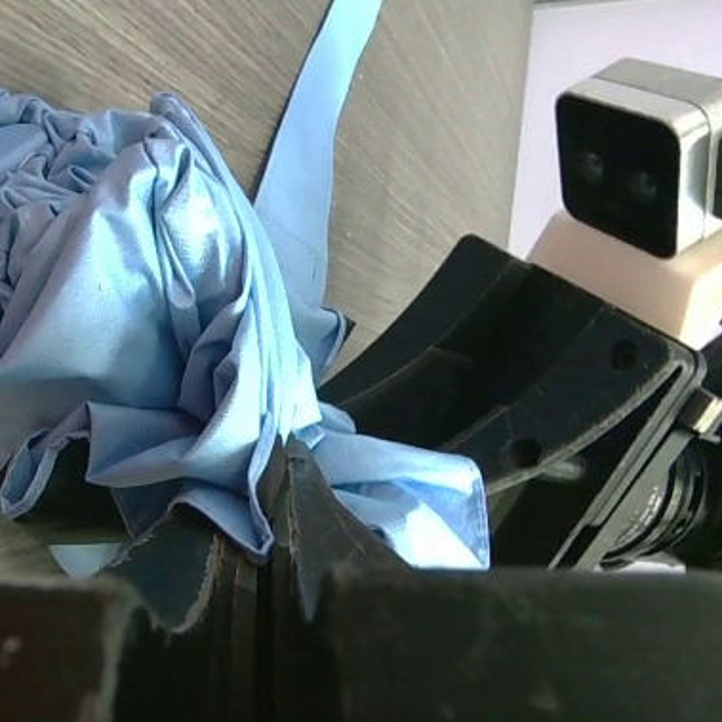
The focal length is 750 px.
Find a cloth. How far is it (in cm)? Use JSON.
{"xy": [77, 265], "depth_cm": 10.6}
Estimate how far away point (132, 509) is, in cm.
11.5
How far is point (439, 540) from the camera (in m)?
0.148
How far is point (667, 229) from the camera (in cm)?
18.9
